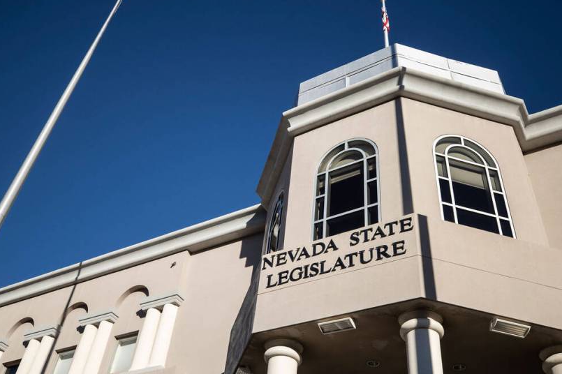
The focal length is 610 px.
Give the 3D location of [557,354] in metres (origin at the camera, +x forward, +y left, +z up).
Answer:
(9.85, -4.48, -2.71)

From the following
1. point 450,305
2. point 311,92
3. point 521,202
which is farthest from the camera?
point 311,92

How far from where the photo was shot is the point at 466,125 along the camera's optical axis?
45.3ft

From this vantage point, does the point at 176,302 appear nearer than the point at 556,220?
No

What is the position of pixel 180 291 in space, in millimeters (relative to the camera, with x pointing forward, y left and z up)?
(17055, 2840, -2949)

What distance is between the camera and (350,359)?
1100cm

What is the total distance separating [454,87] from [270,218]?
5.55 meters

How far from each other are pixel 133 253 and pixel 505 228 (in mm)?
11582

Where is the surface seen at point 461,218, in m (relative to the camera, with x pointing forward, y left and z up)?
(11.91, -3.53, -0.61)

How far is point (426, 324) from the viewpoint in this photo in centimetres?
956

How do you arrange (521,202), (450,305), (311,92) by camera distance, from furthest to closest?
(311,92) > (521,202) > (450,305)

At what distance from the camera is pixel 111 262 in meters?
19.3

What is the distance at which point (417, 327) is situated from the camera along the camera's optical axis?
957 centimetres

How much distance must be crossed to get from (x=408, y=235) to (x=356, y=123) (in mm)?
4441

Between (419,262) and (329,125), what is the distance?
5.58 meters

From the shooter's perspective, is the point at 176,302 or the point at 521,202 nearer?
the point at 521,202

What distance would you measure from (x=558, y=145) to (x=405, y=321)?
24.2 feet

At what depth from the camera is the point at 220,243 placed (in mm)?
17787

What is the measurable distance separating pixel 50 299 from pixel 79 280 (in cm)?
128

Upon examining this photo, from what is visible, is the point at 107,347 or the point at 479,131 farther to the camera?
the point at 107,347

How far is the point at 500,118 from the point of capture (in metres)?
14.1

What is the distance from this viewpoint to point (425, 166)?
12426 millimetres

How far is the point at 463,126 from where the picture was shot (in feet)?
45.2
